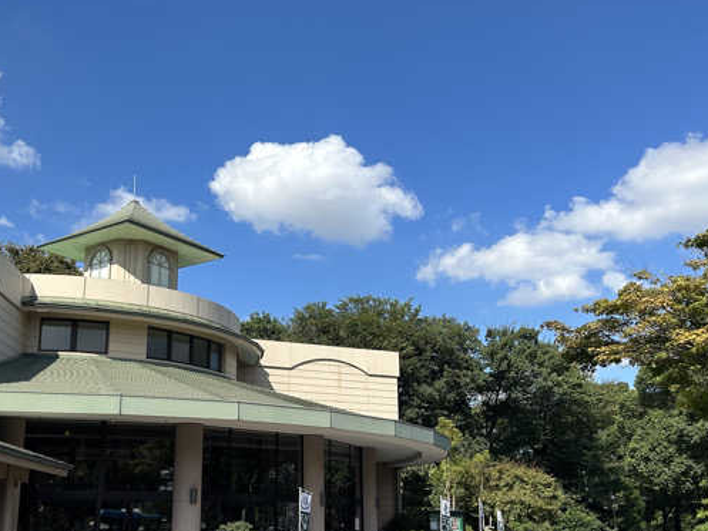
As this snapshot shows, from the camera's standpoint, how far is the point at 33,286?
23.2m

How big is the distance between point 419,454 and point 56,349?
45.9 ft

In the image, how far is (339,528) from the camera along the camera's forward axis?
85.0 ft

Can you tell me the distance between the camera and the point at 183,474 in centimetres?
2096

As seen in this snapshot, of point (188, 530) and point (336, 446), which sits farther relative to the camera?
point (336, 446)

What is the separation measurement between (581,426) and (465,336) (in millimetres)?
10350

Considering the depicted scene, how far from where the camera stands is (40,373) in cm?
2041

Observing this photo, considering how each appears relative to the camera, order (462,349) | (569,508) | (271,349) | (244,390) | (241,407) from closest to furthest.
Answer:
(241,407) < (244,390) < (271,349) < (569,508) < (462,349)

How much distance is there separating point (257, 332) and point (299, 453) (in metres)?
34.7

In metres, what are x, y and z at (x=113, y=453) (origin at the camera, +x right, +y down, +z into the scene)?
(-6.46, 5.05, 20.49)

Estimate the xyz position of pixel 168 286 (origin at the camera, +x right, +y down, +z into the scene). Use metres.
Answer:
(-6.83, 0.79, 28.66)

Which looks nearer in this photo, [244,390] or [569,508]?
[244,390]

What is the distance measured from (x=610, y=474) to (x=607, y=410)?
12.1 metres

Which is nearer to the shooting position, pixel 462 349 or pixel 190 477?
pixel 190 477

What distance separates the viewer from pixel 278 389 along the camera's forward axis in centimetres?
3083

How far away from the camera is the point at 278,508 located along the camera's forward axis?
23.3 m

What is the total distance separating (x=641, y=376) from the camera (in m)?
62.0

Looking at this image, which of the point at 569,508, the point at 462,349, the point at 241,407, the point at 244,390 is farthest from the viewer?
the point at 462,349

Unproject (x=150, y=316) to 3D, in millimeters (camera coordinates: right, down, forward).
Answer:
(-6239, 1572, 23717)

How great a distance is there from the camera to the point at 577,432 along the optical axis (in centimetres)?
5706

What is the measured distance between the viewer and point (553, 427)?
57.1 m

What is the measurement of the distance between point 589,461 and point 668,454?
36.4ft

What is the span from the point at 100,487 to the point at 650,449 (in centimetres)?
3549
